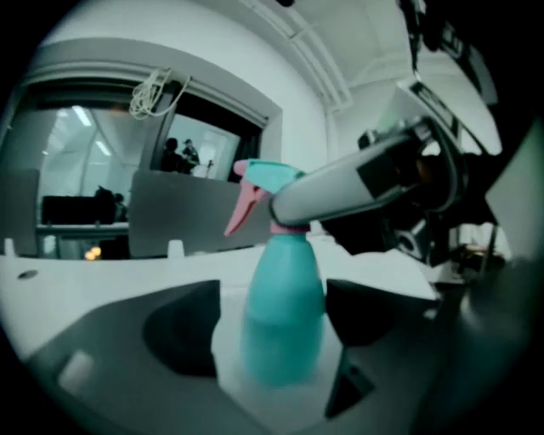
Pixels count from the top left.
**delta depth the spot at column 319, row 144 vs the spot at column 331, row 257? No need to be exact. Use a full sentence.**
The spot at column 319, row 144 is farther from the camera than the spot at column 331, row 257 by 1008 mm.

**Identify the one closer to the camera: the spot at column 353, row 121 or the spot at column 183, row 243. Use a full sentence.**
Looking at the spot at column 353, row 121 and the spot at column 183, row 243, what sits nearer the lens is the spot at column 183, row 243.

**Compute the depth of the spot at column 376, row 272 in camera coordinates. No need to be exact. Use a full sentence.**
The spot at column 376, row 272 has a depth from the camera of 281 mm.

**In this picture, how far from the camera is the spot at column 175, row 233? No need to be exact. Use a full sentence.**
The picture puts the spot at column 175, row 233 at a depth of 315 mm.

